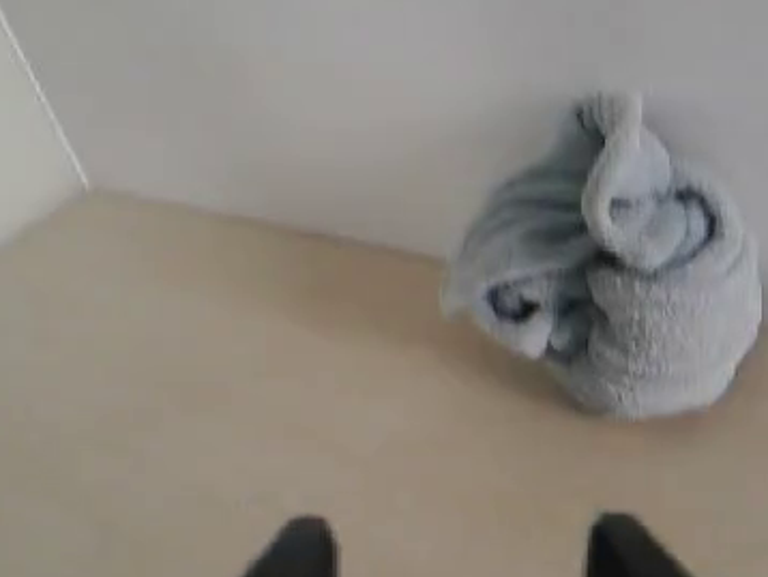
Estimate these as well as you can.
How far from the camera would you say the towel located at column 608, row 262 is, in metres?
0.56 metres.
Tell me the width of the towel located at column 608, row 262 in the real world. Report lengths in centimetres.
16 centimetres.
